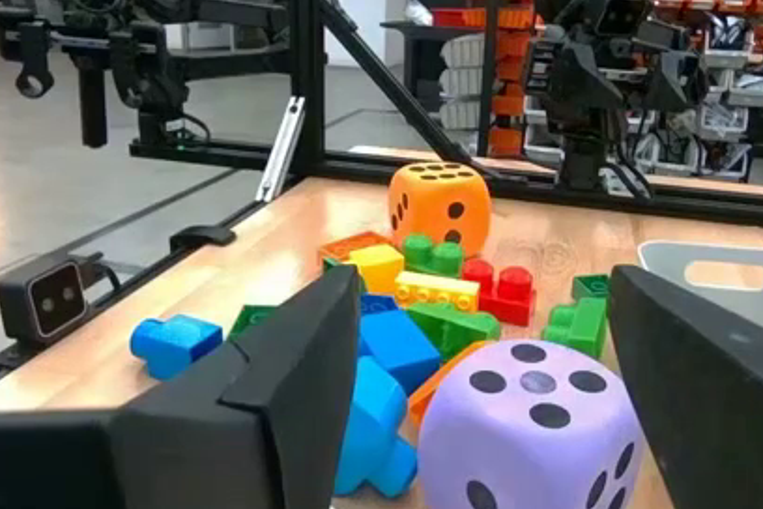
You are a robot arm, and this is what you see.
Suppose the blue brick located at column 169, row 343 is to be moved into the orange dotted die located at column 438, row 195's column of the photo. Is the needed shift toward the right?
yes
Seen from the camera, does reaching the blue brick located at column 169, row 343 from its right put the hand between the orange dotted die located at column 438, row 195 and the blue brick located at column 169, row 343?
yes
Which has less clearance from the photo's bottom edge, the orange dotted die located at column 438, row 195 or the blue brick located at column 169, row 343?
the blue brick
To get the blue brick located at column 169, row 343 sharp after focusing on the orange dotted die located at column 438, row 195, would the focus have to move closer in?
yes
